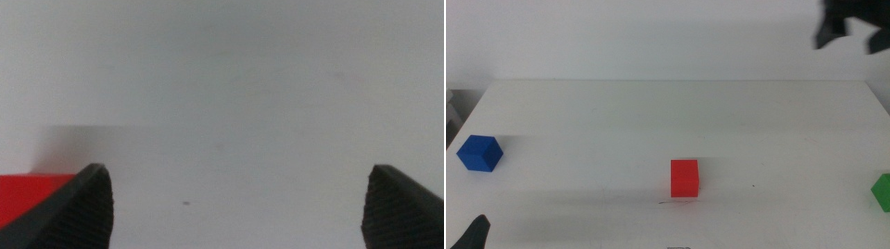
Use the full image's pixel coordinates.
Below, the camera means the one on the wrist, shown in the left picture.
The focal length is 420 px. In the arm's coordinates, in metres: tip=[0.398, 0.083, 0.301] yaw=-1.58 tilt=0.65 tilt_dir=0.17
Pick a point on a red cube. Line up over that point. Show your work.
Red cube: at (26, 197)
Spot straight below the gripper: (264, 203)
Gap right in the picture ≈ -0.193 m
Gap up in the picture ≈ 0.004 m
Picture right, in the arm's axes = (cos(yaw), sin(yaw)) = (cos(-1.58), sin(-1.58)) = (-0.009, -1.000)
Picture up, in the arm's axes = (-sin(yaw), cos(yaw)) = (1.000, -0.009)
Move = gap right × picture right + gap up × picture up = -0.193 × (-0.009, -1.000) + 0.004 × (1.000, -0.009) = (0.006, 0.193) m
Target = tip + move = (0.398, 0.083) + (0.006, 0.193) = (0.404, 0.276) m
Length of the move = √(0.006² + 0.193²) = 0.193 m
Lined up to begin with (within 0.02 m)? 0.193 ≥ 0.02, so no
